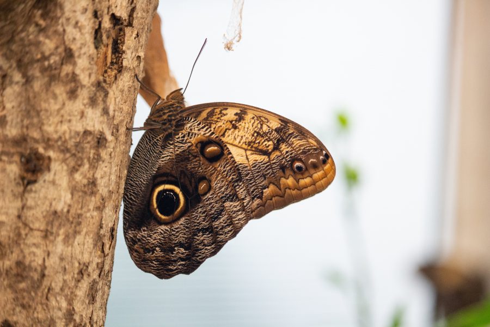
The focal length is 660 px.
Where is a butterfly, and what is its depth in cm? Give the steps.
Location: (213, 179)
Opposite edges: (123, 224), (306, 129)
Size in the image = √((306 − 123)² + (224 − 129)²) = 206 px
True size ≈ 7.2 cm
Distance = focal length × true size / size in the image = 660 × 7.2 / 206 = 23.1 cm
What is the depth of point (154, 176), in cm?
23.3
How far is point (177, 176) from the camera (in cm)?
23.3
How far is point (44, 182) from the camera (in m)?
0.18
